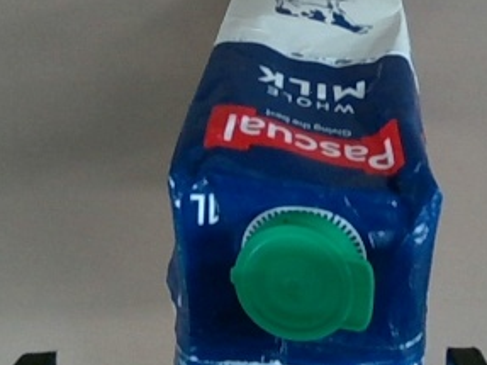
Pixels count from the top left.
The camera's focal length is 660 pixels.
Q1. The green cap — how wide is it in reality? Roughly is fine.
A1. About 0.03 m.

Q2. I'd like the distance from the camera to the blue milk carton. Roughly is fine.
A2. About 0.16 m.

